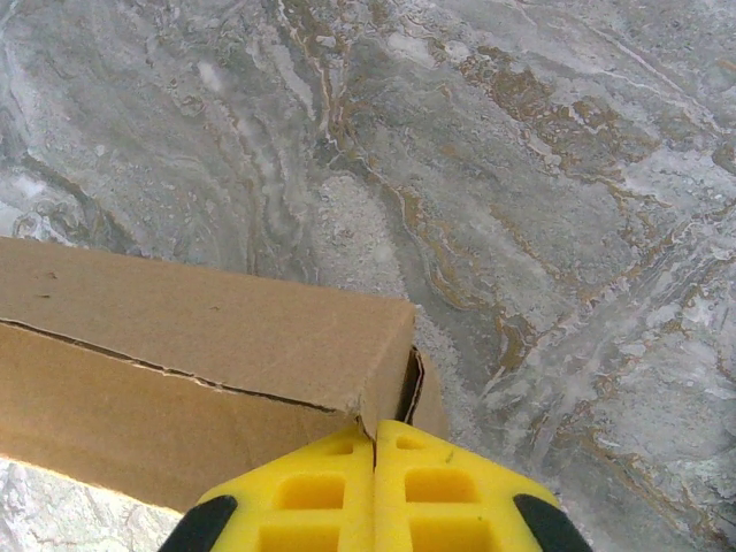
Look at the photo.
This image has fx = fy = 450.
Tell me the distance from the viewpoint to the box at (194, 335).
Depth: 9.4cm.

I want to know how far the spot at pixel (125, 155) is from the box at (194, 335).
The distance is about 32.7cm.

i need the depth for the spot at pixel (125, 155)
About 35.8cm.

